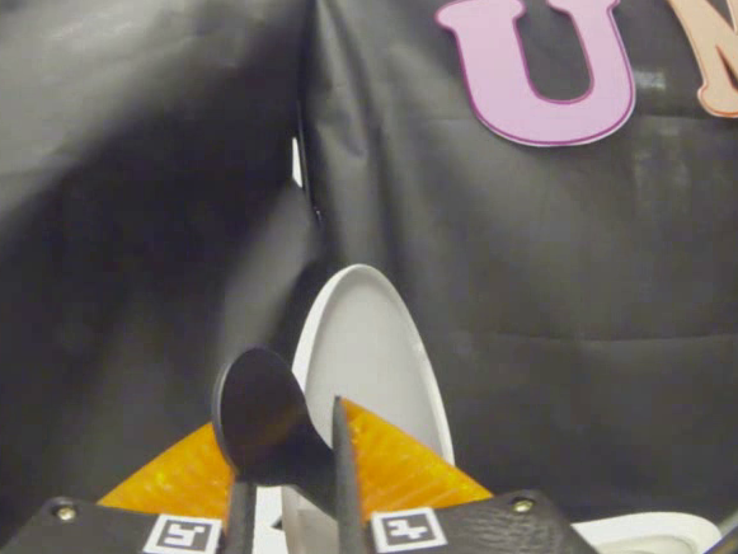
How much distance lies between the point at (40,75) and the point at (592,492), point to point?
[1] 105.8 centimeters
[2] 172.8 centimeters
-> 1
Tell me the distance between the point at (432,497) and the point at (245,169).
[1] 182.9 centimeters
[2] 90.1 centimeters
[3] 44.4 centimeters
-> 3
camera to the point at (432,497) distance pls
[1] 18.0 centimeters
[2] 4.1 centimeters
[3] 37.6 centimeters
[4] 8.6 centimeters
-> 4
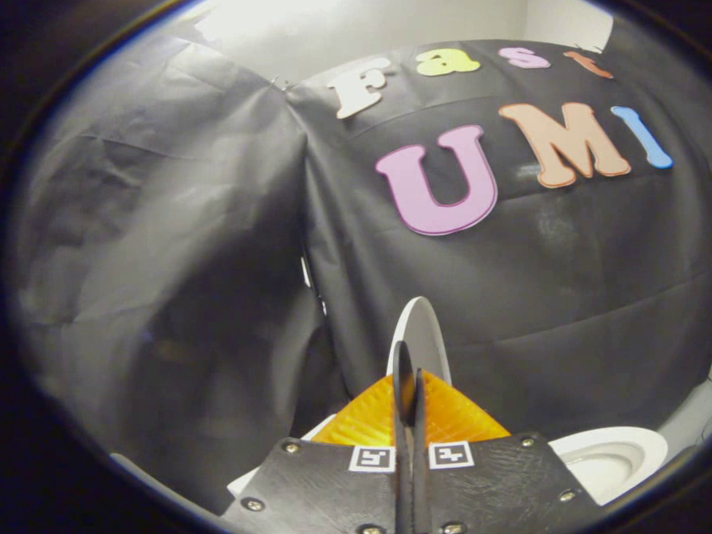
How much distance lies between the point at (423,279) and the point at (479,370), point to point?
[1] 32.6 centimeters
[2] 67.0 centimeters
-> 1
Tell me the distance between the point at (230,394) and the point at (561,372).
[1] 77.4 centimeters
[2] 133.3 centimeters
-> 1
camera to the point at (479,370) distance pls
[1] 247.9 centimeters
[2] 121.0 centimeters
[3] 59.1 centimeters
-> 3
